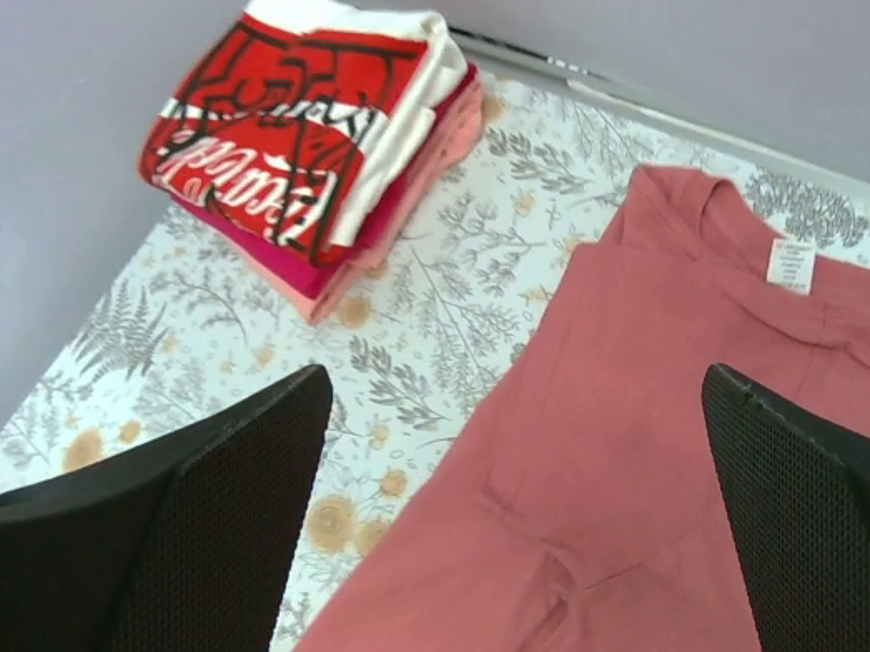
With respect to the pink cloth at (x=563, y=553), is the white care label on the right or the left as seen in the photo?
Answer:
Right.
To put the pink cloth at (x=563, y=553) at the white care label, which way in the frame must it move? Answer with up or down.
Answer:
Up.
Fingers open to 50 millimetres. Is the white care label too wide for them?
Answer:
No.
